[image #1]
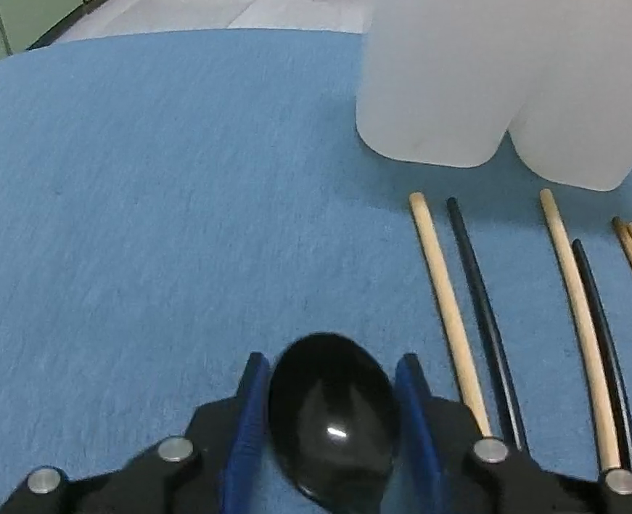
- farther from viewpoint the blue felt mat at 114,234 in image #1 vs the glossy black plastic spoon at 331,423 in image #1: The blue felt mat.
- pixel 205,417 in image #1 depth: 89 mm.
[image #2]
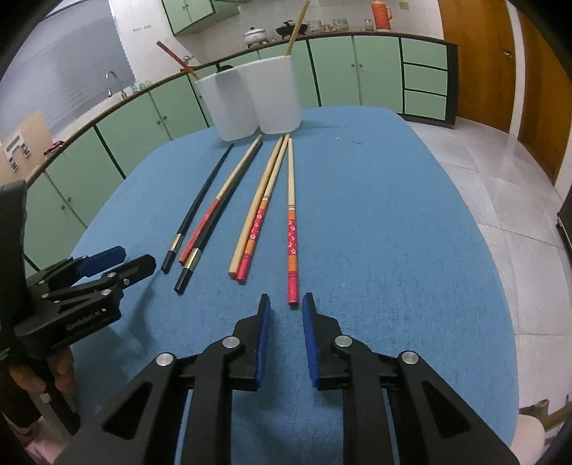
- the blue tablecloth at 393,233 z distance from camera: 149 mm.
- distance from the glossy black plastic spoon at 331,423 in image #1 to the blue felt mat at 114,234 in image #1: 107 mm.
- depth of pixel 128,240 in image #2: 223 mm.
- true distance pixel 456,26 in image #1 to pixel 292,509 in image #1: 155 mm.
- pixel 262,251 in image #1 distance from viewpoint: 153 mm.
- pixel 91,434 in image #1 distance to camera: 112 mm.
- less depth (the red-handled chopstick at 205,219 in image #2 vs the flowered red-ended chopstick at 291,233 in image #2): The flowered red-ended chopstick.
